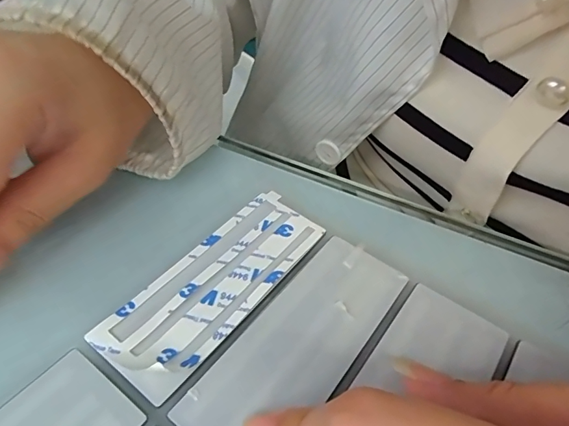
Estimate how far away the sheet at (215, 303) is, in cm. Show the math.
Edges: (284, 204), (121, 374)
Actual span ≈ 8.9 cm
Span in the image = √((284 − 121)² + (374 − 204)²) = 236 px
Focal length ≈ 430 px
Depth = focal length × actual span / span in the image = 430 × 8.9 / 236 = 16.2 cm
